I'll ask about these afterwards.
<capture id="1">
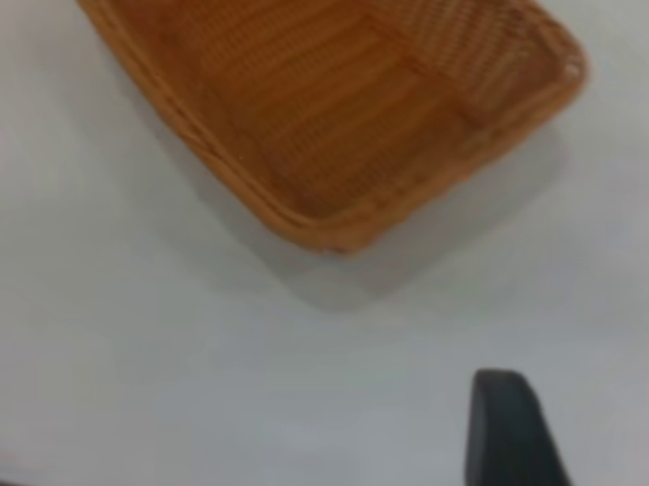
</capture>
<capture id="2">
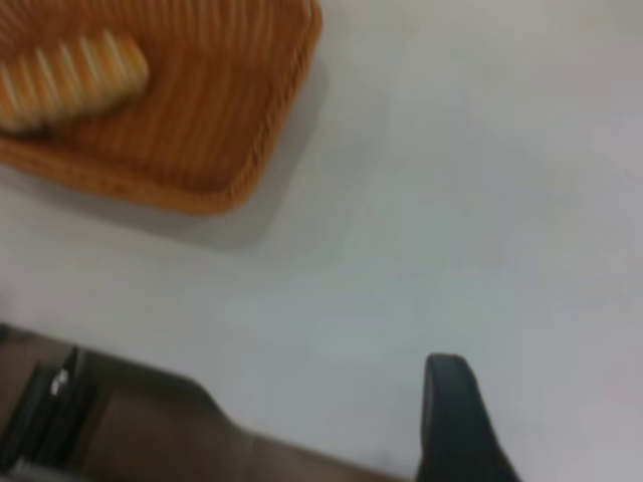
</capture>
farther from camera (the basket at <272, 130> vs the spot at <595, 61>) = spot at <595, 61>
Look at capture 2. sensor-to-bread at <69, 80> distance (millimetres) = 502
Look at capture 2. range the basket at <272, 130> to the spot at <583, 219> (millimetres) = 274
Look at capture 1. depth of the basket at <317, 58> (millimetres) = 528
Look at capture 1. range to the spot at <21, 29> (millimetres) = 573
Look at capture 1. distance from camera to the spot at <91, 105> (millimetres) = 540
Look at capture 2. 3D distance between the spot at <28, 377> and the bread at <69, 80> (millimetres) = 241
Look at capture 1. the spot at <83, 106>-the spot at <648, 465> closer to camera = spot at <648, 465>
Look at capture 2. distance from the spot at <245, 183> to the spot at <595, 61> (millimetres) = 348
